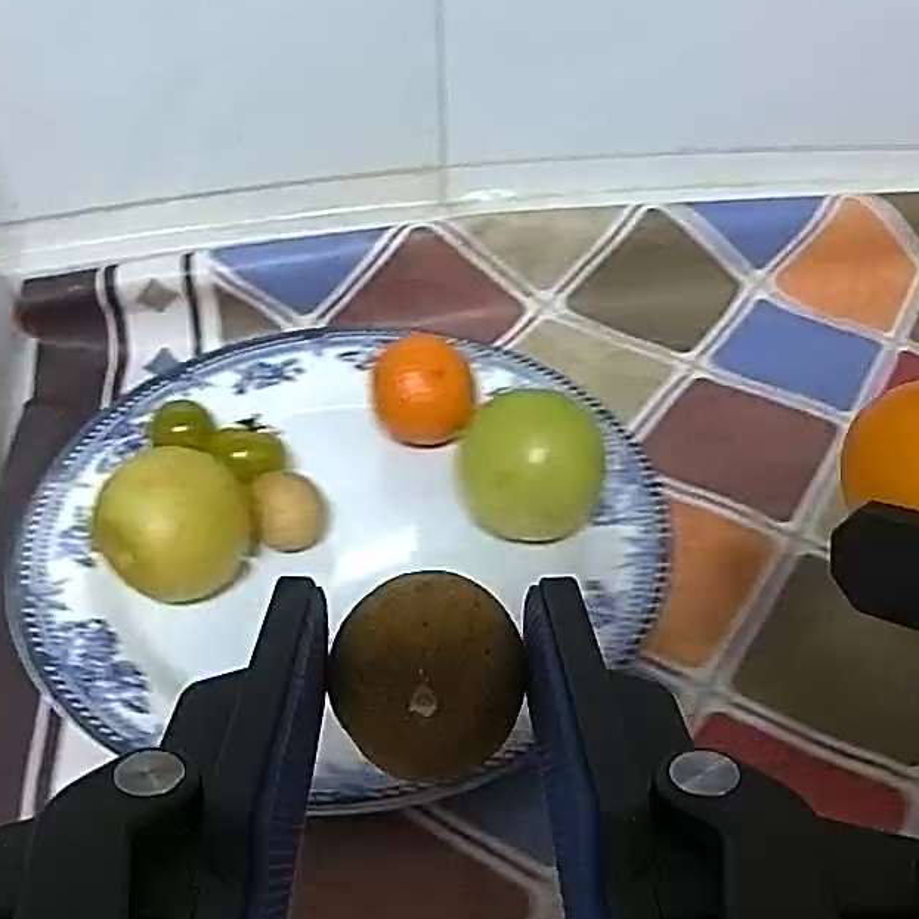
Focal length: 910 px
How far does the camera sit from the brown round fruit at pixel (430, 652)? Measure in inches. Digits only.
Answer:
4.3
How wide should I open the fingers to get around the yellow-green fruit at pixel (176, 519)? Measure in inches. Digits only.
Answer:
1.9
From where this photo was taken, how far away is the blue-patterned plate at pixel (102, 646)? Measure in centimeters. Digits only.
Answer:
25.5
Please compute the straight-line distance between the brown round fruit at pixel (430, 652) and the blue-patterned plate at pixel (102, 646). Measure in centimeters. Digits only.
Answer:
18.2
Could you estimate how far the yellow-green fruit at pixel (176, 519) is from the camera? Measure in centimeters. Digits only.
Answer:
25.8
